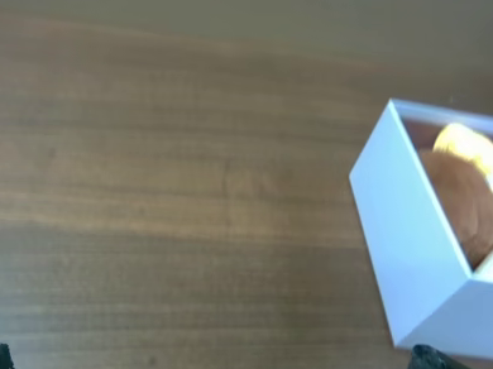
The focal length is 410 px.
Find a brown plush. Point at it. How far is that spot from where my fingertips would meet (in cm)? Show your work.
Where the fingertips would meet: at (206, 365), depth ≈ 9.5 cm
Brown plush: at (455, 176), depth ≈ 30.6 cm
Forward = object depth - fingertip depth = 30.6 - 9.5 = 21.1 cm
Right of the fingertips ≈ 18.5 cm
Down from the fingertips ≈ -6.6 cm
Total distance = √(forward² + right² + down²) = √(21.1² + 18.5² + (-6.6)²) = 28.8 cm
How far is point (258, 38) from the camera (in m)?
0.607
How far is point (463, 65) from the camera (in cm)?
65.6
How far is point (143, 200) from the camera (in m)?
0.357
